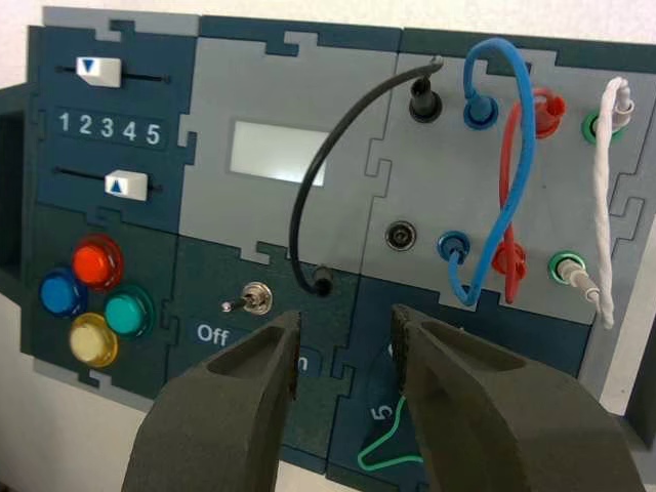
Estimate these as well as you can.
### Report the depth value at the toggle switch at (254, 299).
0.219 meters

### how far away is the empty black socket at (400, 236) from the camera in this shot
0.198 meters

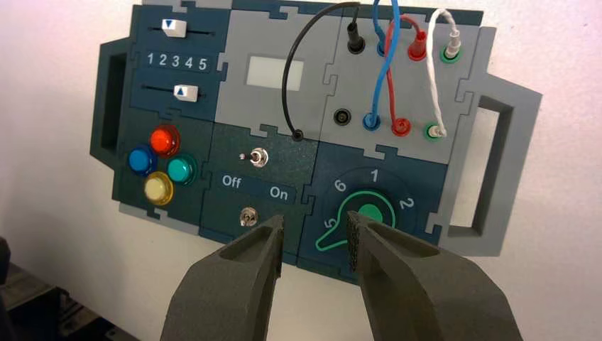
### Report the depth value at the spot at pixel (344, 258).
0.249 meters

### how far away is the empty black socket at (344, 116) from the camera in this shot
0.242 meters

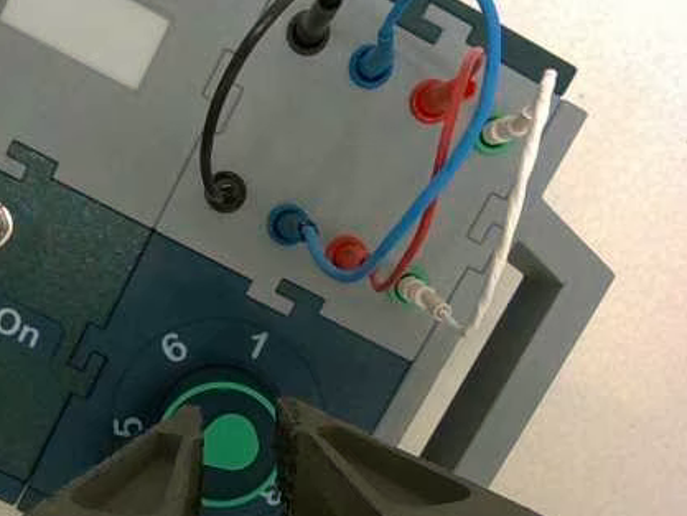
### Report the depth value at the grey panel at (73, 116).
0.219 meters

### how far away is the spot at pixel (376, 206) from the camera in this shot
0.243 meters

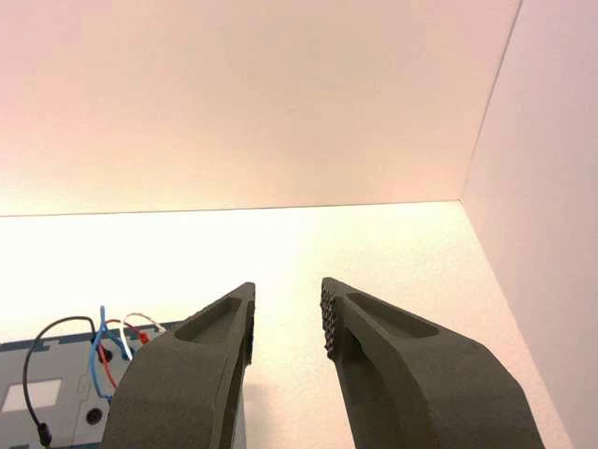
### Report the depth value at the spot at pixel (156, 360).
0.076 meters

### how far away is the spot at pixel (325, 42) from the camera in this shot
0.481 meters

